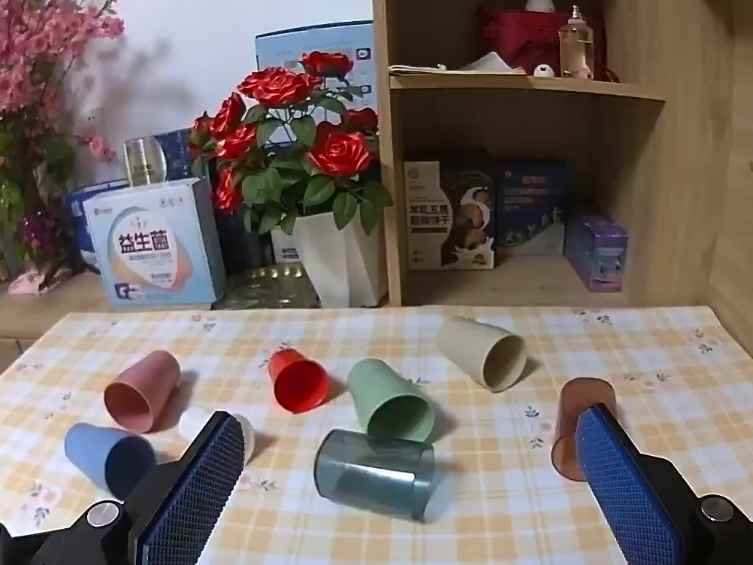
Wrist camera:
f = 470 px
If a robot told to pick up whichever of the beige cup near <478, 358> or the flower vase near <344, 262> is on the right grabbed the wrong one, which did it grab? The flower vase.
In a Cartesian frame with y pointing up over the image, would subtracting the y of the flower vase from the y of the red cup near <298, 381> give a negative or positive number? Negative.
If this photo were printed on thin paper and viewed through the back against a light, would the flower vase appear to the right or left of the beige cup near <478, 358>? Right.
